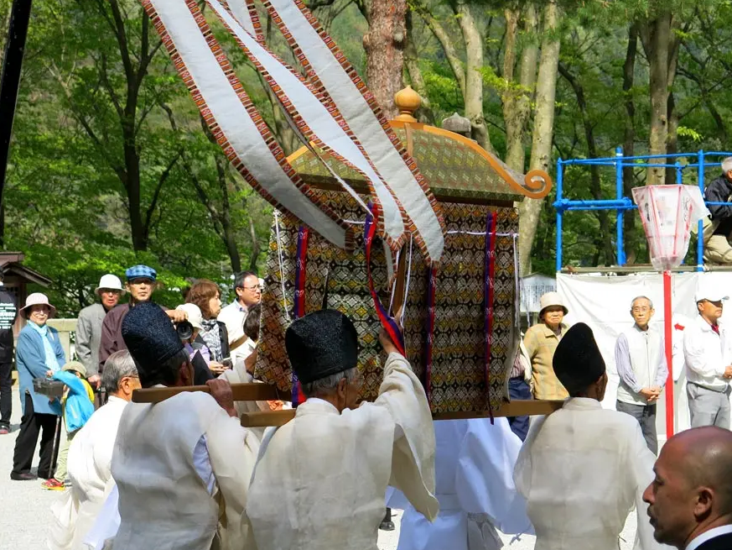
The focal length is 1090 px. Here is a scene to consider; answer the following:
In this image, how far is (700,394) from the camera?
10169 millimetres

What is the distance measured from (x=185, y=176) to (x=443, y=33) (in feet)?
25.9

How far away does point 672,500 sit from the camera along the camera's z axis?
2.61 metres

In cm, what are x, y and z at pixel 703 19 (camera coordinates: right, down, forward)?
(823, -622, 2664)

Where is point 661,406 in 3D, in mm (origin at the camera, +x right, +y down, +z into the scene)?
(3401, 1513, 12544)

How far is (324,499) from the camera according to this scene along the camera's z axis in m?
3.65

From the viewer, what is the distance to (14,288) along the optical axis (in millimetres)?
17222

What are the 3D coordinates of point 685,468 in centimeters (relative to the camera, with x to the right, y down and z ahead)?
(76, 46, 261)

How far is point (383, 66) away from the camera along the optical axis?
10.5 meters

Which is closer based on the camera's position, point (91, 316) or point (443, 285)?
point (443, 285)

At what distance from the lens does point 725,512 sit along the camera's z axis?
2560 mm

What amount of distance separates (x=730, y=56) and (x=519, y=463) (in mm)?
23284

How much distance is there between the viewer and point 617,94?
26.5 m

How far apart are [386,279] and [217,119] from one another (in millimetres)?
967

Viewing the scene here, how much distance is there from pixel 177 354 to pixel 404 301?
875 millimetres

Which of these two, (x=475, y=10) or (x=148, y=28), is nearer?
(x=475, y=10)

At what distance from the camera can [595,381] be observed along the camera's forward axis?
4.65 metres

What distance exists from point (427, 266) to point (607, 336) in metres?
9.46

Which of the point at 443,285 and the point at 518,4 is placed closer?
the point at 443,285

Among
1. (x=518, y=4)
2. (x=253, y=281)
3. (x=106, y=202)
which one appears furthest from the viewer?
(x=106, y=202)

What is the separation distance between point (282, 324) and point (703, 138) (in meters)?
25.0

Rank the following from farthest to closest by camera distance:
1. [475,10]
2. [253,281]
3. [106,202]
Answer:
[106,202] > [475,10] > [253,281]

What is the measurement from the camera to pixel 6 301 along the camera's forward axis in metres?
11.3
